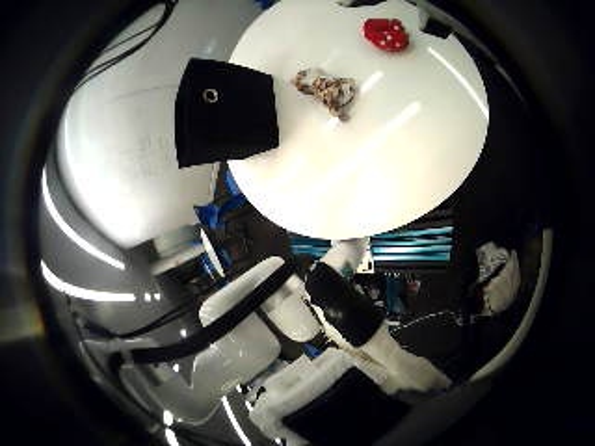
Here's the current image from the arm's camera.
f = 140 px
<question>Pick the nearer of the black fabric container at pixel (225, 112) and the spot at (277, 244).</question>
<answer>black fabric container at pixel (225, 112)</answer>
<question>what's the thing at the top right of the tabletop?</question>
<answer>a red object with white dots</answer>
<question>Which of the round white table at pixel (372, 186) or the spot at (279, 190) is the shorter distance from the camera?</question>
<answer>round white table at pixel (372, 186)</answer>
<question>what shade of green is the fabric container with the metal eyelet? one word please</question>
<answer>black</answer>
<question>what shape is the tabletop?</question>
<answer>round</answer>
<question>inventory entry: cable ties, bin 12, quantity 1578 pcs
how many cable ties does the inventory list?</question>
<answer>the inventory lists 1578 pcs of cable ties.</answer>
